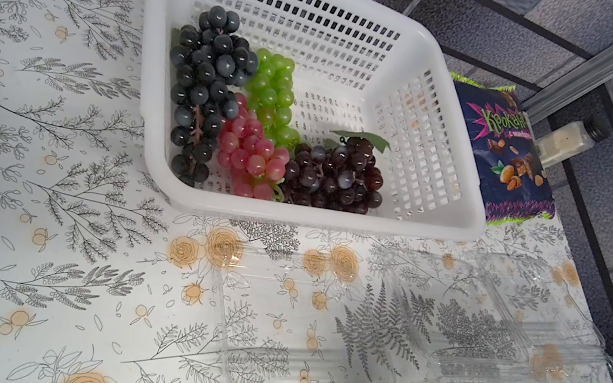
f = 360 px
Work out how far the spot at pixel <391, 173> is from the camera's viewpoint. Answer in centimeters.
49.6cm

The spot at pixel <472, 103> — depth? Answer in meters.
0.628m

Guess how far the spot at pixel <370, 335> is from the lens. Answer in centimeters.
40.6cm

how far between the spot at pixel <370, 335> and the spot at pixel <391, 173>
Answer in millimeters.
195mm

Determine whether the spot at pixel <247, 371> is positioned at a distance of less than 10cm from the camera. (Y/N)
N

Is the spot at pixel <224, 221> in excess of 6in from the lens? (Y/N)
Y

